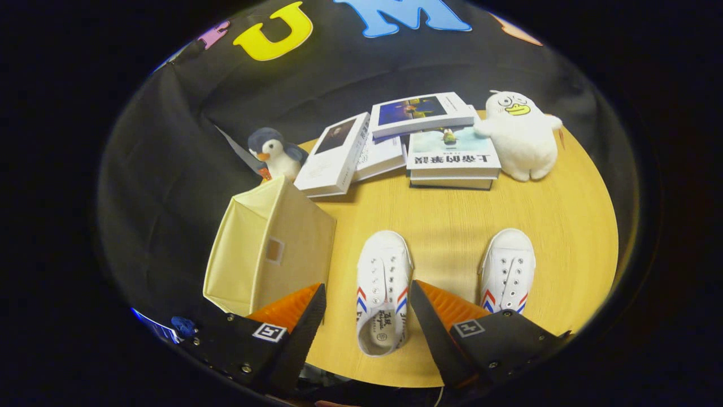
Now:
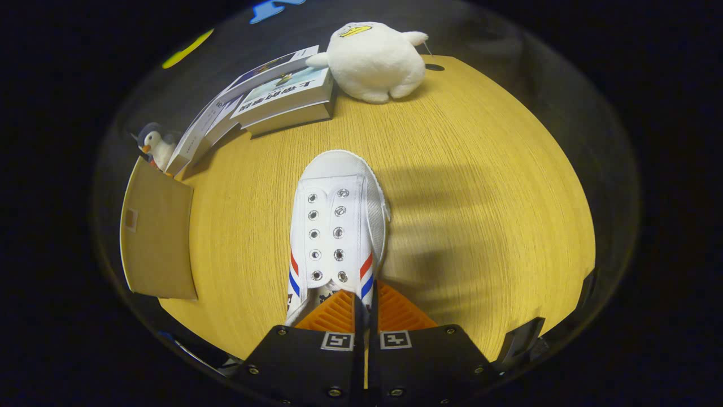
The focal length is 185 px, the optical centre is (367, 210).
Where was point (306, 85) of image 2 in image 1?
[484, 159]
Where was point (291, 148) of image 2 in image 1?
[461, 211]
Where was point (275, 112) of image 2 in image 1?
[449, 175]
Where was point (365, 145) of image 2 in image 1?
[517, 221]
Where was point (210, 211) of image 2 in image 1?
hidden
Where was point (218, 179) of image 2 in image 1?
[375, 218]
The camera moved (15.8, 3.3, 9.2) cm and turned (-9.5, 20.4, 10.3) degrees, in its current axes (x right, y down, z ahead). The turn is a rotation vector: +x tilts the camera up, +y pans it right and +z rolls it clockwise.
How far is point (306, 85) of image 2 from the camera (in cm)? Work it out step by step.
In image 1: (484, 159)
Lens distortion: too large to triangulate
Depth ~ 18.8 cm
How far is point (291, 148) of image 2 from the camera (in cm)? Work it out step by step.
In image 1: (461, 211)
Lens distortion: too large to triangulate
Depth ~ 24.3 cm
